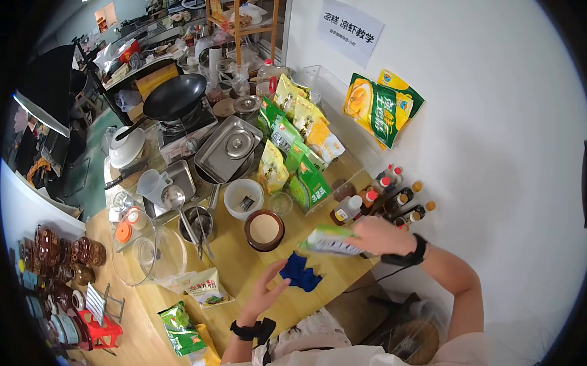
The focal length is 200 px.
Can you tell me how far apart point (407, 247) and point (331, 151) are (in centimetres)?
41.3

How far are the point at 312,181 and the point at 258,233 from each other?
242 millimetres

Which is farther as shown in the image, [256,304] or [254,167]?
[254,167]

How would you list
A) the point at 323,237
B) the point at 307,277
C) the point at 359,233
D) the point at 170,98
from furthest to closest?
the point at 170,98
the point at 307,277
the point at 323,237
the point at 359,233

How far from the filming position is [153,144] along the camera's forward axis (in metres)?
0.844

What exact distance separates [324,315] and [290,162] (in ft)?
1.872

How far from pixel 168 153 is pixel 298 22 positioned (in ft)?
2.860

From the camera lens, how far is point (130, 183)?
701 mm

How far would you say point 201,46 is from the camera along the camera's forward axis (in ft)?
3.574

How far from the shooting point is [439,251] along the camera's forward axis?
26.0 cm

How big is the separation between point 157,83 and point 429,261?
2621mm

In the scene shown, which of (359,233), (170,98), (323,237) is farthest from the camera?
(170,98)

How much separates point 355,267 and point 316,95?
0.689 metres

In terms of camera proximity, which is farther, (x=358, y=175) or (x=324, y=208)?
(x=358, y=175)

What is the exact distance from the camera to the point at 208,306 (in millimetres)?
567

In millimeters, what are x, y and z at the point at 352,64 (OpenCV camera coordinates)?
(228, -465, 635)

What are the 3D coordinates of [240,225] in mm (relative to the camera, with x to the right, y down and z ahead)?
(-210, 165, 737)

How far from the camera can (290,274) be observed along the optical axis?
650mm

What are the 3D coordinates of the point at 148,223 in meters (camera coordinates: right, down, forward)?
(-0.604, 0.167, 0.634)

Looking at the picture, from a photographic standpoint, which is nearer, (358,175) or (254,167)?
(254,167)

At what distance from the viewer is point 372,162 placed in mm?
843

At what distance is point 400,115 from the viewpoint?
0.528 meters

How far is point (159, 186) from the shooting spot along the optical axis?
62.2 centimetres
